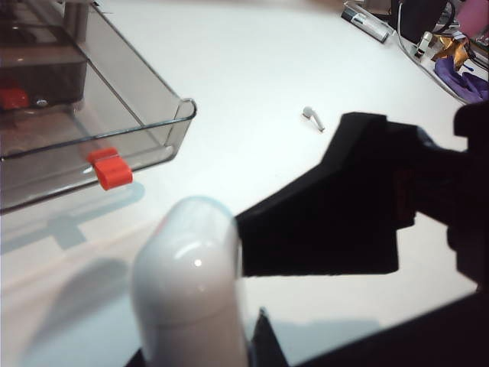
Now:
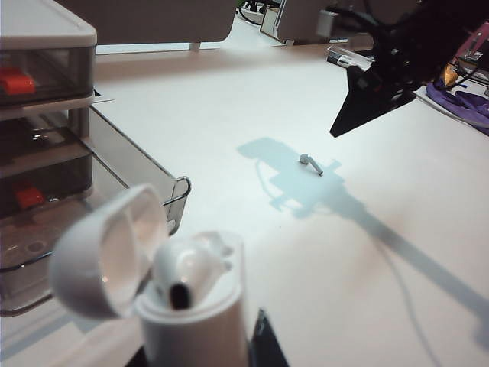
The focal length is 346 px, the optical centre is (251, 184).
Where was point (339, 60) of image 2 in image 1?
[354, 18]
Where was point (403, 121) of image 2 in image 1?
[409, 92]
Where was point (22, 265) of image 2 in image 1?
[2, 159]
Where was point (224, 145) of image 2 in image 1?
[227, 83]
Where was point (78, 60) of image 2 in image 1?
out of view
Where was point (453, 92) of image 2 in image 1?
[460, 73]
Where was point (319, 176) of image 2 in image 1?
[320, 132]
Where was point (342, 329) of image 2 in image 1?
[326, 282]
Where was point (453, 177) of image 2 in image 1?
hidden
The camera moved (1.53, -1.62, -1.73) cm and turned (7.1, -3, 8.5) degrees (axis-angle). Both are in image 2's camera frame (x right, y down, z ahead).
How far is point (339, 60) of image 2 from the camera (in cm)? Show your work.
Same point in image 1: (354, 18)
Lens distortion: small
With the camera's turn undone = (354, 18) rotated by (-7.1, 3, -8.5) degrees = (346, 52)
Shift in y = 52 − 60 = -8 px, too small to triangulate
Depth by eye ≈ 102.9 cm
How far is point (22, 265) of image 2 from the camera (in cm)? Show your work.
Same point in image 1: (2, 159)
Lens distortion: small
With the camera's turn undone = (2, 159) rotated by (-7.1, 3, -8.5) degrees = (29, 237)
Shift in y = 237 − 265 = -28 px
Pixels from centre = 237 − 184 = 53 px
Depth = (focal length × move down − pixels from centre × move ahead) ÷ shift = (346 × (-1.62) − 53 × (-1.73)) ÷ (-28) = (-560.52 − (-91.69)) ÷ (-28) = -468.83 ÷ (-28) = 16.7 cm
